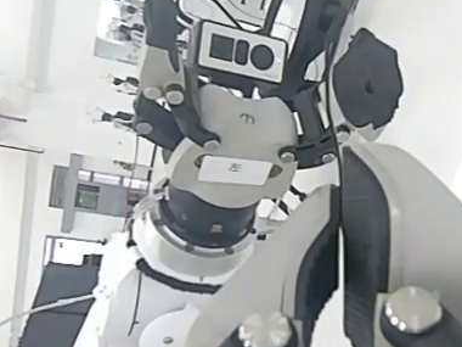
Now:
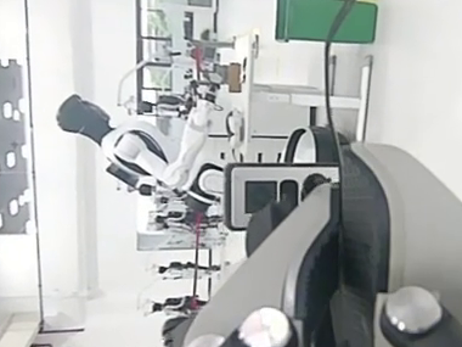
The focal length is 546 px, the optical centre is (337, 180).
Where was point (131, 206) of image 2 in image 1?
[94, 5]
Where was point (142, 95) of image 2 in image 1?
out of view
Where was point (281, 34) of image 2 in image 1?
out of view
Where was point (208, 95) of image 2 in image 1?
out of view
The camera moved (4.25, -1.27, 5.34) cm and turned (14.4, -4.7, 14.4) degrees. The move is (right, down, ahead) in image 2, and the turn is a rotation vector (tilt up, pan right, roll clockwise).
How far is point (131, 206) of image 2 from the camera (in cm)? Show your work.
In image 1: (94, 5)
Lens distortion: small
Corrected for the turn = (94, 5) rotated by (-14.4, 4.7, -14.4) degrees = (136, 205)
Disparity in x = 136 - 131 = 5 px, too small to triangulate
Estimated depth ≈ 701.7 cm
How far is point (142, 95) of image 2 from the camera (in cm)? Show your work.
In image 1: out of view, so can't triangulate
Estimated depth ≈ 669.8 cm
